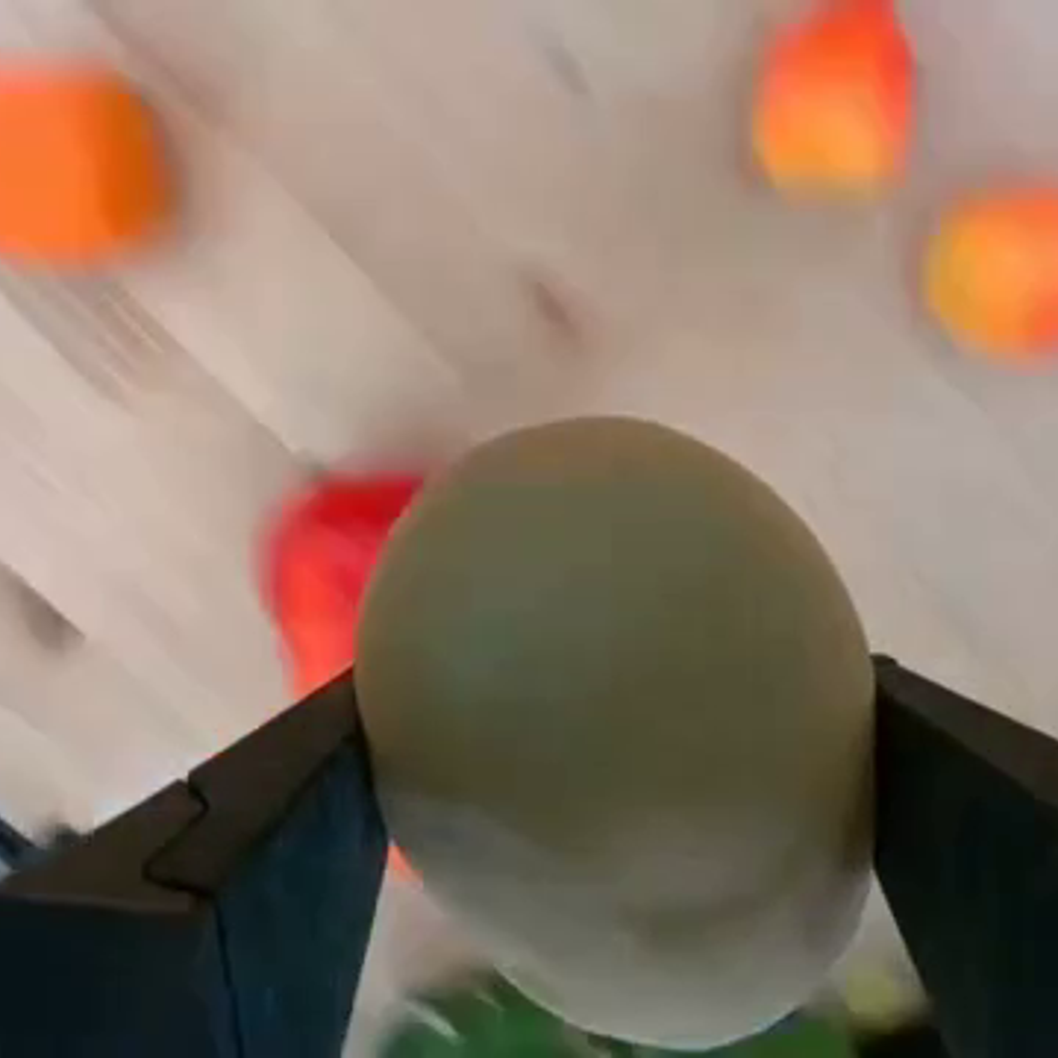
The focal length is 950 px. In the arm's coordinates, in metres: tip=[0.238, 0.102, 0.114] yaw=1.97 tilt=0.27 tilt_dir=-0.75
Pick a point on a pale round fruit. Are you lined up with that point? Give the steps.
Pale round fruit: pixel (618, 686)
Going straight down, the gripper lands at: (614, 692)
Gap right in the image ≈ 0.003 m
Gap up in the image ≈ 0.016 m
Image right, in the arm's axes = (cos(yaw), sin(yaw)) = (cos(1.97), sin(1.97)) = (-0.389, 0.921)
Image up, in the arm's axes = (-sin(yaw), cos(yaw)) = (-0.921, -0.389)
Move = gap right × image right + gap up × image up = 0.003 × (-0.389, 0.921) + 0.016 × (-0.921, -0.389) = (-0.016, -0.003) m
Target = tip + move = (0.238, 0.102) + (-0.016, -0.003) = (0.222, 0.099) m
Distance to move = √((-0.016)² + (-0.003)²) = 0.016 m
Lined up (within 0.02 m)? 0.016 < 0.02, so yes
